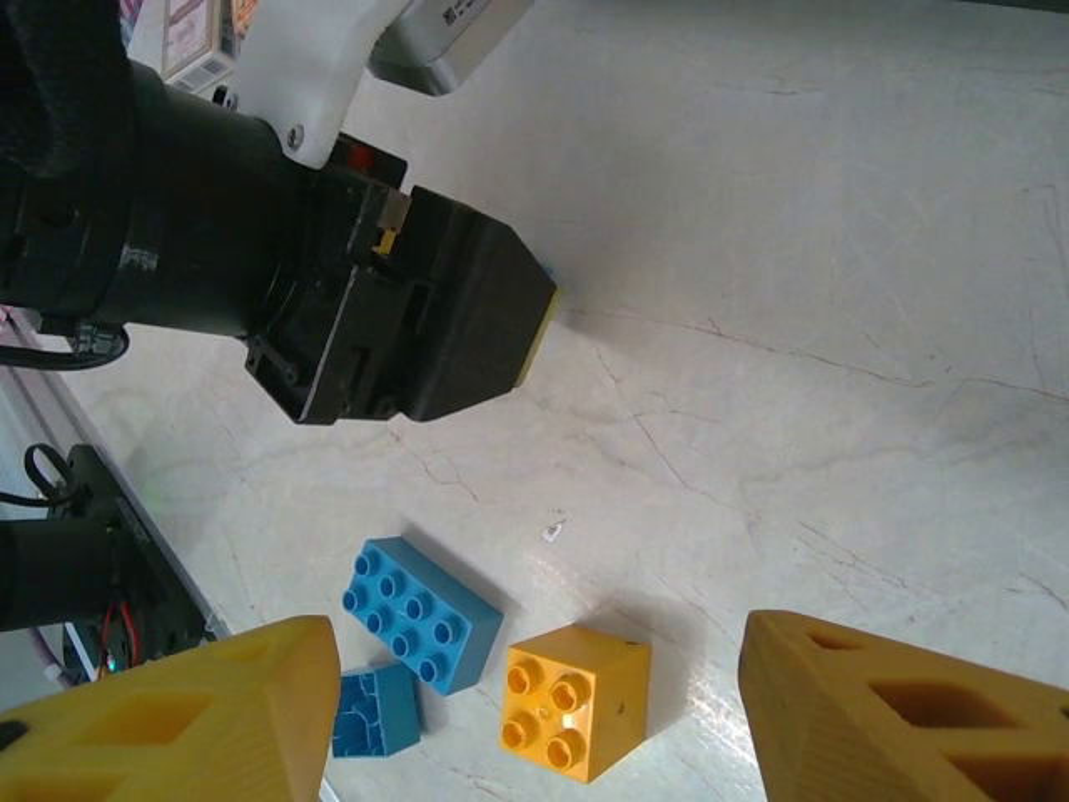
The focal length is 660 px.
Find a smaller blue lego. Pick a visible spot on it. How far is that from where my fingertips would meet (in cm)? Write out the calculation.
Where the fingertips would meet: at (537, 650), depth: about 9.3 cm
Smaller blue lego: at (376, 722), depth: about 26.3 cm
Forward = object depth - fingertip depth = 26.3 - 9.3 = 17.0 cm
Right of the fingertips: about -6.2 cm
Down from the fingertips: about 9.4 cm
Straight-line distance = sqrt(forward^2 + right^2 + down^2) = sqrt(17.0^2 + (-6.2)^2 + 9.4^2) = 20.4 cm
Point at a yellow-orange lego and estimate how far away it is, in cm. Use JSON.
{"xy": [577, 680], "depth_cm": 18.8}
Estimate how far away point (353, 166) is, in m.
0.164
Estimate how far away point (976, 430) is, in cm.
17.2
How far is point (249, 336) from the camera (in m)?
0.172
